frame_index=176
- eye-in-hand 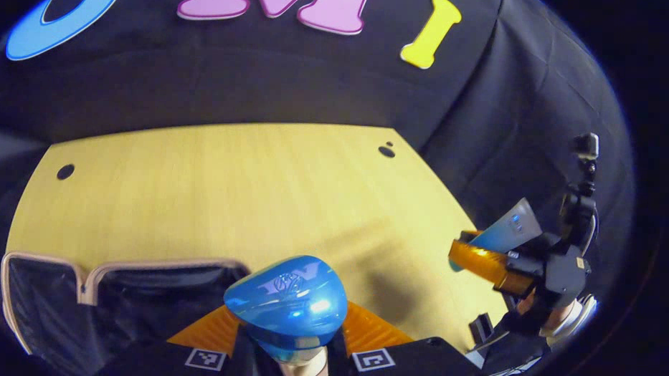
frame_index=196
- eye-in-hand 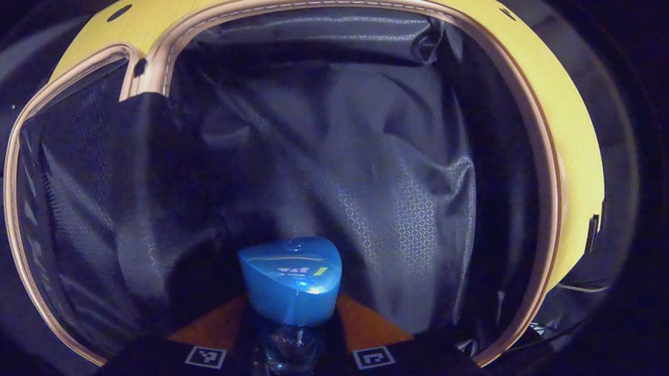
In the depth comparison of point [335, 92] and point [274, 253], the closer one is point [274, 253].
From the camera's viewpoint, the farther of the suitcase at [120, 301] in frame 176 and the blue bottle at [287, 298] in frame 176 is the suitcase.
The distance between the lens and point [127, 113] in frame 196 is 8.1 centimeters.
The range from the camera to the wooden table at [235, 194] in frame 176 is 38.6 centimeters.
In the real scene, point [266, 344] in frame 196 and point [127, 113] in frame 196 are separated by 15.9 centimeters, point to point.
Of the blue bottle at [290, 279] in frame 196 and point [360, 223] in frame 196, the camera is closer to the blue bottle at [290, 279] in frame 196.
